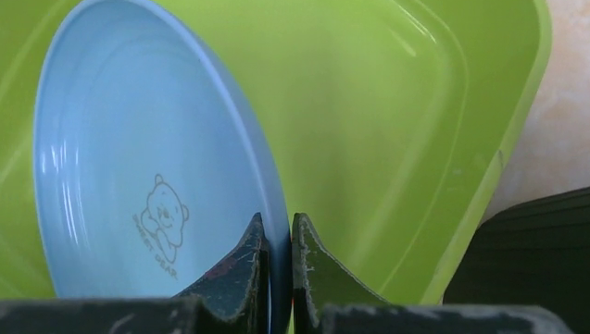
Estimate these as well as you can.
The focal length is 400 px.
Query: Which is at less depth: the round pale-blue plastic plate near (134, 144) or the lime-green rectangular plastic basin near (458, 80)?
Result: the round pale-blue plastic plate
